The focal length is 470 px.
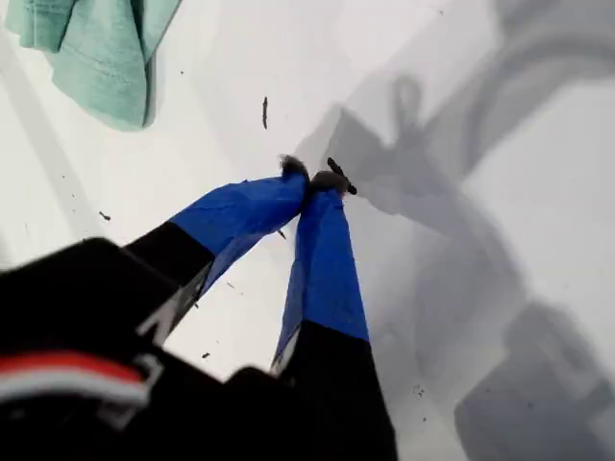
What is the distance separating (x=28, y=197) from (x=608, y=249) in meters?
0.367

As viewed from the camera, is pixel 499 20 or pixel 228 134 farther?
pixel 228 134

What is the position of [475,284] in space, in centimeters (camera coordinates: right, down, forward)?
(5.6, 1.8, 15.6)

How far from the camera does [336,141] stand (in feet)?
0.560

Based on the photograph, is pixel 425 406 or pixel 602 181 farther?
pixel 425 406

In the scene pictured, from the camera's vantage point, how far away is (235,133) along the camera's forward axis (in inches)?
7.83

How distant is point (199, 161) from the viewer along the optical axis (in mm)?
219

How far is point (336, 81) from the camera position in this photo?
16.3cm

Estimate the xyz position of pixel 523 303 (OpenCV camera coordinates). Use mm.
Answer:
(68, 23, 149)

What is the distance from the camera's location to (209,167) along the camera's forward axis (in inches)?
8.51

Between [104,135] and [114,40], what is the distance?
2.56 inches

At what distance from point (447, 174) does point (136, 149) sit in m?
0.166

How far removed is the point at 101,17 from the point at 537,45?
0.179 m

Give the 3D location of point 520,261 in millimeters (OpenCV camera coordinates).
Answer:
(66, 10, 145)

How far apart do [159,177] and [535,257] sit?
179 millimetres

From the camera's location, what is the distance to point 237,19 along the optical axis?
181 mm

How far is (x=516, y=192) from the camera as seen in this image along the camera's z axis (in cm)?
14.0

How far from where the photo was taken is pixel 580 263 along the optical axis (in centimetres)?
13.6

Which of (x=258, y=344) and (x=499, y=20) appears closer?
(x=499, y=20)

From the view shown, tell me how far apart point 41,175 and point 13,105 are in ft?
0.164

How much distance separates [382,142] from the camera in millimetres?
160
